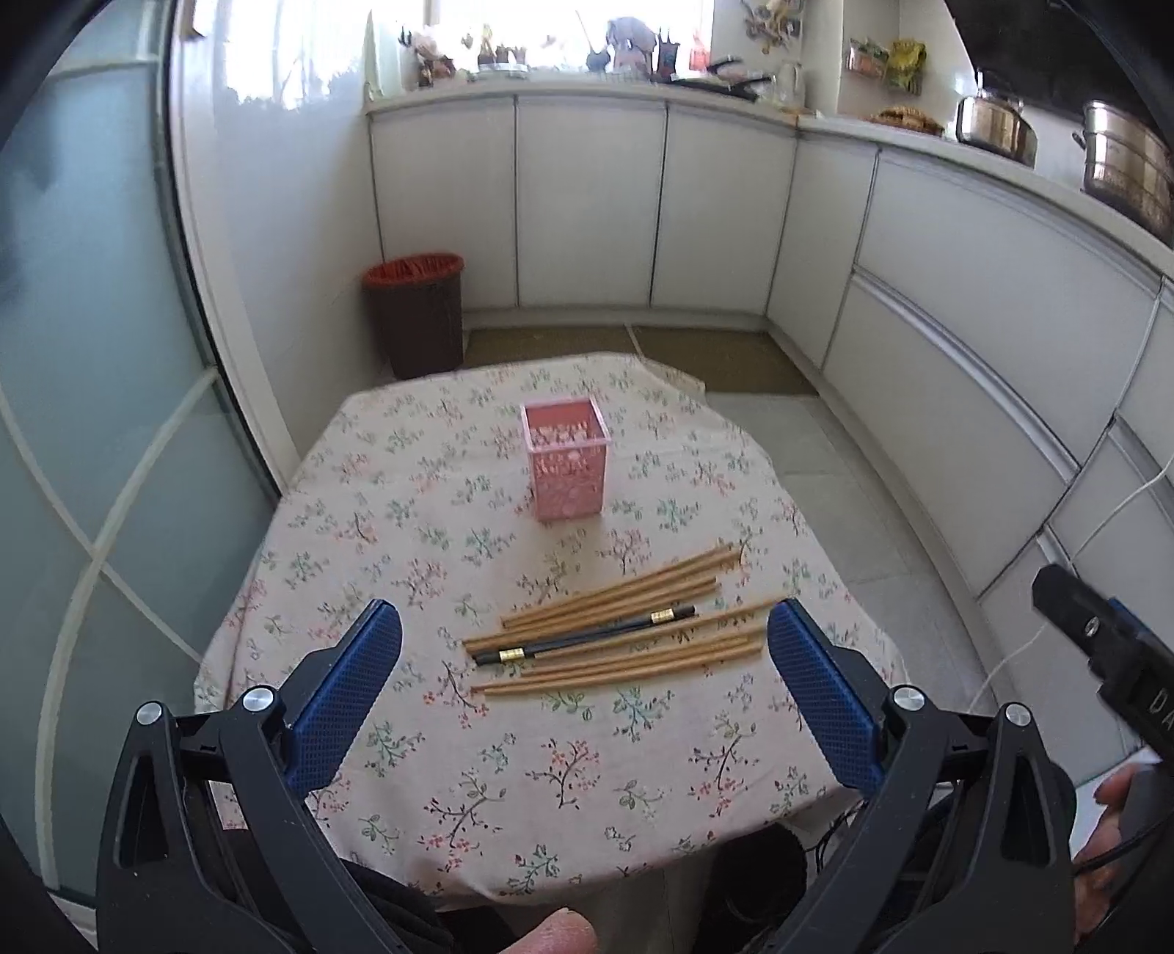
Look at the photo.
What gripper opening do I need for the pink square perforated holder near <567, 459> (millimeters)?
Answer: 72mm
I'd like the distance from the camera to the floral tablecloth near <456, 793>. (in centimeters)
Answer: 26.8cm
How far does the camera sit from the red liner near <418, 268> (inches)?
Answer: 43.2in
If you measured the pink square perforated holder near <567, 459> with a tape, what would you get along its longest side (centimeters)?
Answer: 12.3cm
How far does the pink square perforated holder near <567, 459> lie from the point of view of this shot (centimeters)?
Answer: 41.6cm
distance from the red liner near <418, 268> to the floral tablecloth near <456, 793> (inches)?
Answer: 48.2in
